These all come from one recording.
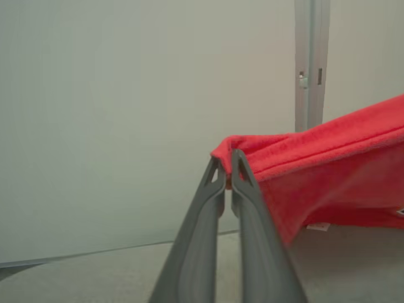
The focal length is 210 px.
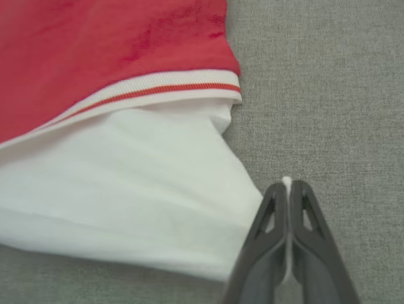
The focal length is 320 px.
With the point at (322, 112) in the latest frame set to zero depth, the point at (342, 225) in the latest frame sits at -2.8 cm.
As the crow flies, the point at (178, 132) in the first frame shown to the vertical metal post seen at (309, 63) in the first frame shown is 31.1 cm.
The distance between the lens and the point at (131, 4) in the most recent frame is 18.8 cm.
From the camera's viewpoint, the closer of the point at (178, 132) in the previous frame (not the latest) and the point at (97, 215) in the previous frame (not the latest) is the point at (178, 132) in the previous frame (not the latest).
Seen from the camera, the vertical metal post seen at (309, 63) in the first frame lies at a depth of 39.0 cm.
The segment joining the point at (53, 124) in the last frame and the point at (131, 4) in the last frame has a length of 8.1 cm.
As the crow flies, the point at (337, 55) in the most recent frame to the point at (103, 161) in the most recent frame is 12.9 cm.
